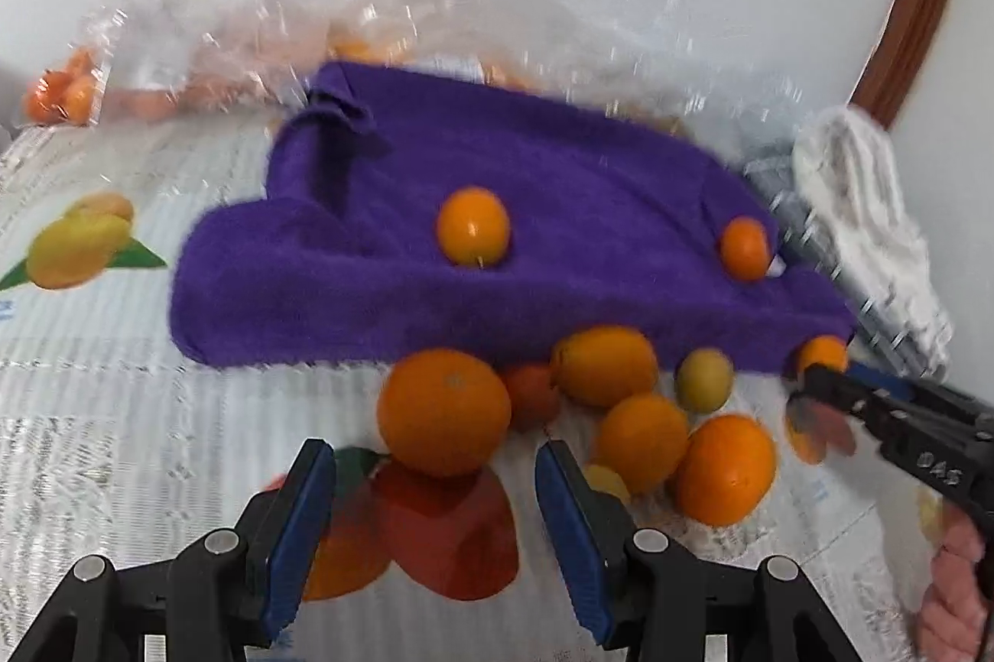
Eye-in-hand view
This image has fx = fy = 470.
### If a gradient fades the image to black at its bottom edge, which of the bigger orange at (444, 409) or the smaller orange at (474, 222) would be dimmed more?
the bigger orange

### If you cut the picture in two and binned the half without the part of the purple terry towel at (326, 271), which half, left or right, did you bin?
right

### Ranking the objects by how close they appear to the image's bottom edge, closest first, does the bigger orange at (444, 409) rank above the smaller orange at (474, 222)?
yes

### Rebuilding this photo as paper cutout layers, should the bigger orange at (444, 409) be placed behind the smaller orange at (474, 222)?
no

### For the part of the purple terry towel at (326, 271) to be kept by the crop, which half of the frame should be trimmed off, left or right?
right

